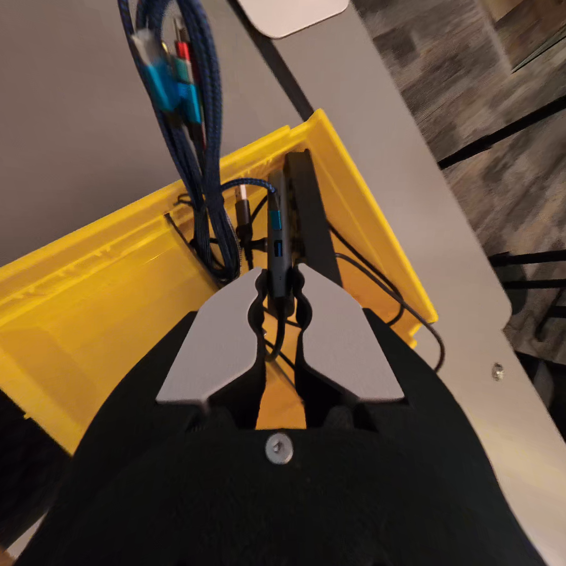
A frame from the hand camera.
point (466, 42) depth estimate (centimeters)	157
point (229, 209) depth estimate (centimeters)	23
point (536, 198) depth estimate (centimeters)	177
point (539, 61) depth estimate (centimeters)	189
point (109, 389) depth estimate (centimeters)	21
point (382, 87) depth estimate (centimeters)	35
